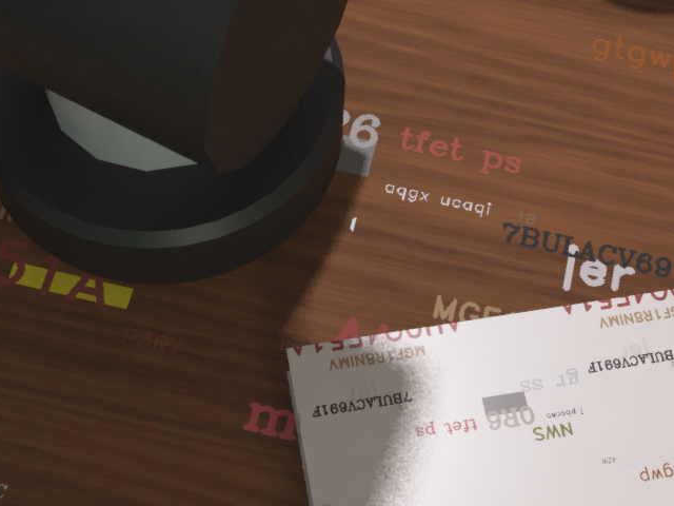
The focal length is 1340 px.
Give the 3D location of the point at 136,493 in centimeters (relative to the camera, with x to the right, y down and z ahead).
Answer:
(-6.4, 7.7, 43.1)

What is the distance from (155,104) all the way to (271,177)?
0.266ft

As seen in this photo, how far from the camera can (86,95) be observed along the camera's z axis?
1.267ft

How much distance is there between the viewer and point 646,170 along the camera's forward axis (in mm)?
491

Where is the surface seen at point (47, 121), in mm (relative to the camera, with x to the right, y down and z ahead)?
(-97, -44, 452)

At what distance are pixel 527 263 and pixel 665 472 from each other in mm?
92

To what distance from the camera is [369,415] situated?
16.64 inches

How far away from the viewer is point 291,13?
1.275 feet

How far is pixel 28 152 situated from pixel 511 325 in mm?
169

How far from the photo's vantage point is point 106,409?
0.443m

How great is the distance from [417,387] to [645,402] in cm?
7.3

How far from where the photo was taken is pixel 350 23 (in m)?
0.517

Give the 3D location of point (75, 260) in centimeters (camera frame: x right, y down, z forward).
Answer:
(-8.8, 0.3, 45.7)

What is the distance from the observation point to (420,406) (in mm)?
425

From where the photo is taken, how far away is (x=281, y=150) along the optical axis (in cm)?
45.0

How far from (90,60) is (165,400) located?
0.415ft

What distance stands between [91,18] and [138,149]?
77 mm

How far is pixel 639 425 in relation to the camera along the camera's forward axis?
1.389 feet
